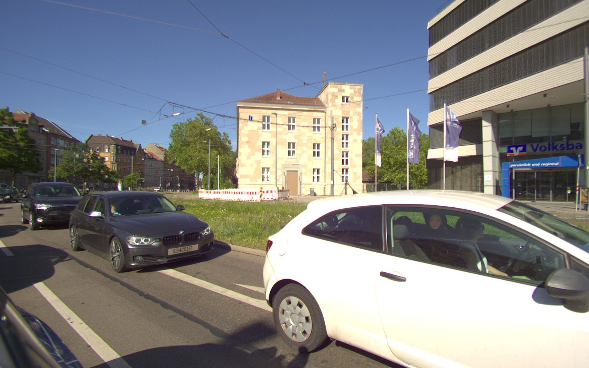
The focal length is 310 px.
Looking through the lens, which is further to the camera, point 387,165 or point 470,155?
point 387,165

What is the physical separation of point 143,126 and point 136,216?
1693cm

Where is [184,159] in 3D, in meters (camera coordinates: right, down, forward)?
(-20.84, -4.54, 60.25)

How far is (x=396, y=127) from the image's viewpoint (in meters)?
69.6

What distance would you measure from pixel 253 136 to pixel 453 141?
26.5m

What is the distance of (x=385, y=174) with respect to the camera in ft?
216

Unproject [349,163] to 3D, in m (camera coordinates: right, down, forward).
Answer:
(8.34, -2.60, 42.61)

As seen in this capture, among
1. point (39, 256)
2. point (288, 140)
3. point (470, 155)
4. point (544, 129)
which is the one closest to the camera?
point (39, 256)

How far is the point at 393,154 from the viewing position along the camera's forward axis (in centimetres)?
6450

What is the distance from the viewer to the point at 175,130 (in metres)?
69.9

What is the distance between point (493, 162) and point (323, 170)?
68.0ft

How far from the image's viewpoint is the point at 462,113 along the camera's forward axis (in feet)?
98.5

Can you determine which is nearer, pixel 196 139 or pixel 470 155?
pixel 470 155

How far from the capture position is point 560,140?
86.2ft

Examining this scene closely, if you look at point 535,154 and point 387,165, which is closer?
point 535,154

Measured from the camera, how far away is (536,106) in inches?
1062

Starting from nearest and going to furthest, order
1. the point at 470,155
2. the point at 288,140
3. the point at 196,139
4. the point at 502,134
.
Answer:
the point at 502,134
the point at 470,155
the point at 288,140
the point at 196,139

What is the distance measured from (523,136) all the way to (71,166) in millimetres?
77653

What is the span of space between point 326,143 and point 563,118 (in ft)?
81.2

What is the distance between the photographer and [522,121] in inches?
1116

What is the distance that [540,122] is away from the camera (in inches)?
1081

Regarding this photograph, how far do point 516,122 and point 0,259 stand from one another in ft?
118

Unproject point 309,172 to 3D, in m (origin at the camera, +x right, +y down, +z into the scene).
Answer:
(2.83, -1.38, 43.16)
